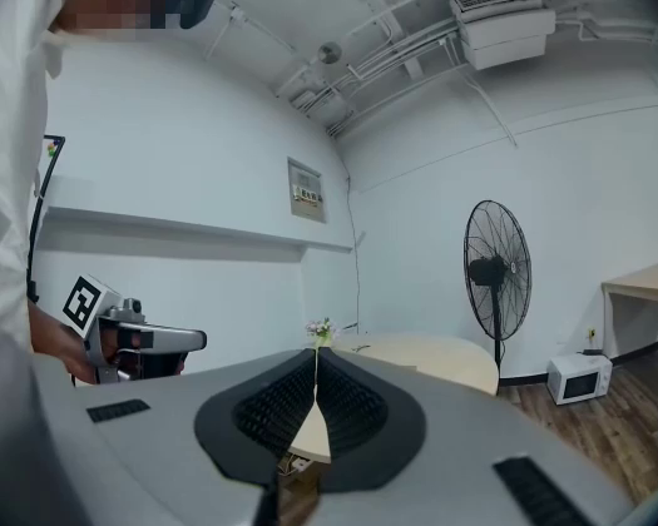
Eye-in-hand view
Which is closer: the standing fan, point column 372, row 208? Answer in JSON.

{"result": "standing fan"}

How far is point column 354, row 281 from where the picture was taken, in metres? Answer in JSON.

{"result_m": 2.12}

